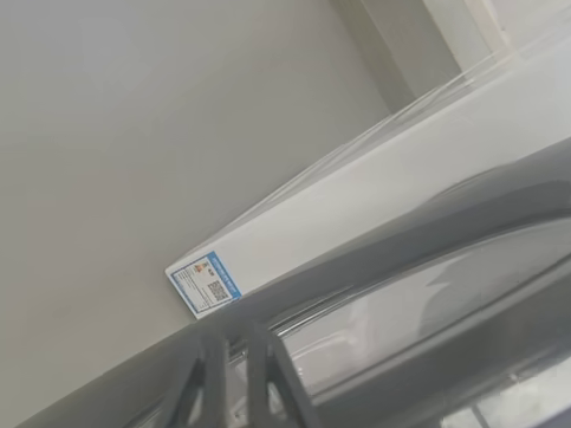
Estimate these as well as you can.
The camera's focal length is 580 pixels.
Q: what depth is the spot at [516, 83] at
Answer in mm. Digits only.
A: 457
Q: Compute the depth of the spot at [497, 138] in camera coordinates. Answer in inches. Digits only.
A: 18.8
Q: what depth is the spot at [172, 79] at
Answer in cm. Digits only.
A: 100.6
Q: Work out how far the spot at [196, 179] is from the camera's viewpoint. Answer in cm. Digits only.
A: 96.3
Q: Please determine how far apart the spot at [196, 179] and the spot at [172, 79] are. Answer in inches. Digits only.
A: 7.1
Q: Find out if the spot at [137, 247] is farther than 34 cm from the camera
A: Yes.
